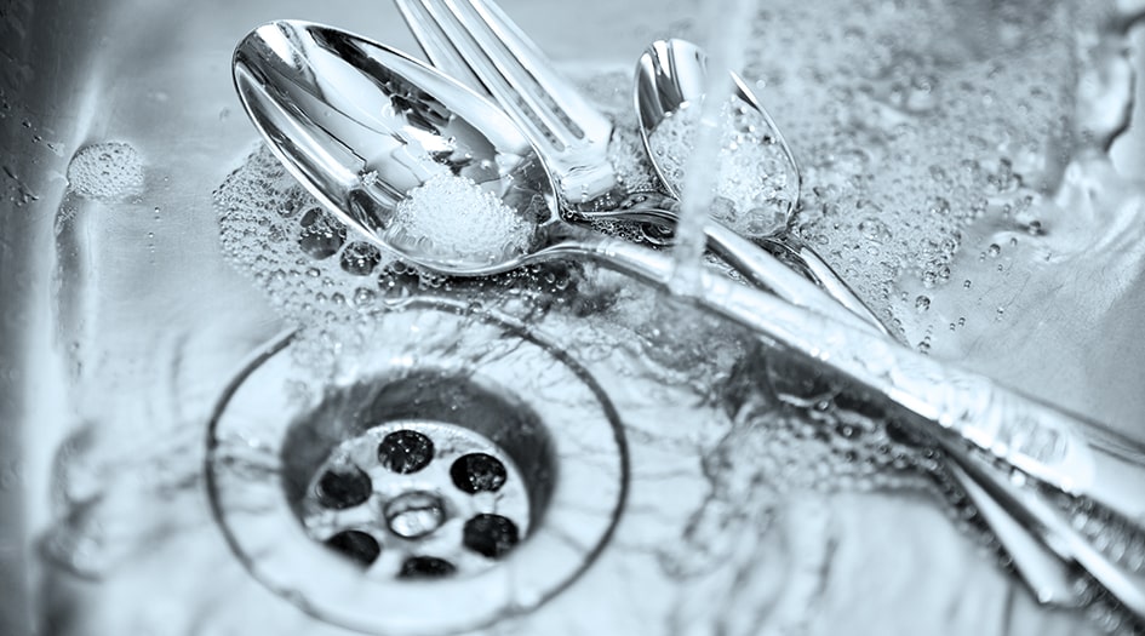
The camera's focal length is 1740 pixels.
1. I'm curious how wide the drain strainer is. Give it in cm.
7.2 centimeters
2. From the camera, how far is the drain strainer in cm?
30.5 centimeters
